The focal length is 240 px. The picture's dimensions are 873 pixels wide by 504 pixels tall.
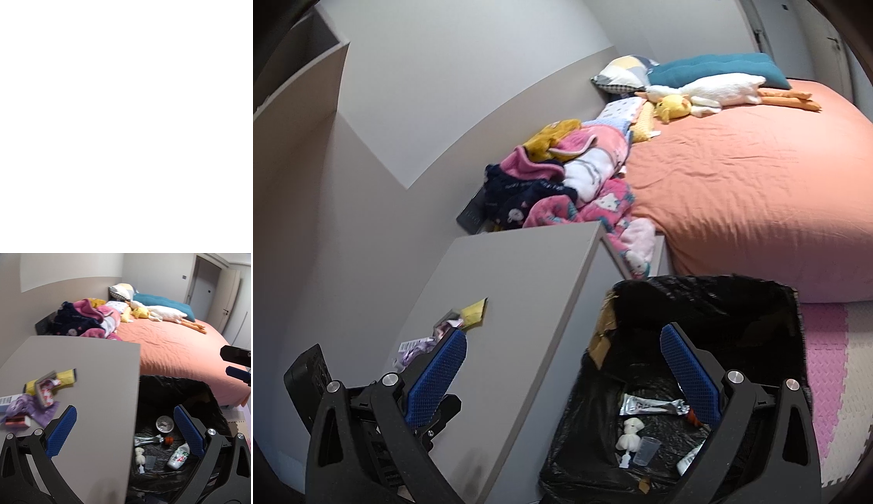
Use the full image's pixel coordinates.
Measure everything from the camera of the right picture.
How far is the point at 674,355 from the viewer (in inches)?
3.66

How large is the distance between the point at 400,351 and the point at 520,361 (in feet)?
1.142

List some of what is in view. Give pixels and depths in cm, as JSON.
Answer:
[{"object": "bin", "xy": [737, 307], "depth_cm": 28.6}]

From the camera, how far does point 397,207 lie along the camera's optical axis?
52.2 cm

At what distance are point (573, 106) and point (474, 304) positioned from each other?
3.986 feet

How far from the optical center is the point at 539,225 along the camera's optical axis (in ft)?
1.775

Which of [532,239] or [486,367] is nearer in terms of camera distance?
[486,367]

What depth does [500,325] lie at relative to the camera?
348mm

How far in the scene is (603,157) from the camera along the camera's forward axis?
2.550ft

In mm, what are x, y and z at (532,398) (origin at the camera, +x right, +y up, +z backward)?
(-38, -169, -257)

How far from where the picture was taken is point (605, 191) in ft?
2.450

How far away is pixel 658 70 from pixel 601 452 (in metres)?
2.046

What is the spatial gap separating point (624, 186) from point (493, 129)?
1.699 feet

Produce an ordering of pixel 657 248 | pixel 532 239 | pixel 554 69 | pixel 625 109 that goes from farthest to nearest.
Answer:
1. pixel 625 109
2. pixel 554 69
3. pixel 657 248
4. pixel 532 239

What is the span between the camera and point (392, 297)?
520 mm

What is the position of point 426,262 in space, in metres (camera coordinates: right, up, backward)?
(-0.394, -0.006, -0.604)

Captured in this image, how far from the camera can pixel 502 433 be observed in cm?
22.7

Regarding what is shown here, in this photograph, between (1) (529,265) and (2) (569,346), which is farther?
(1) (529,265)
